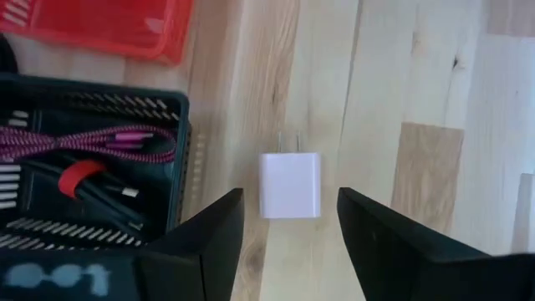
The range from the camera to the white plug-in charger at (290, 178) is 6.9 inches.
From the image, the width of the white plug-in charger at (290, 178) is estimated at 1.5 inches.
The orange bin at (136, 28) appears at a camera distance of 8.1 inches.
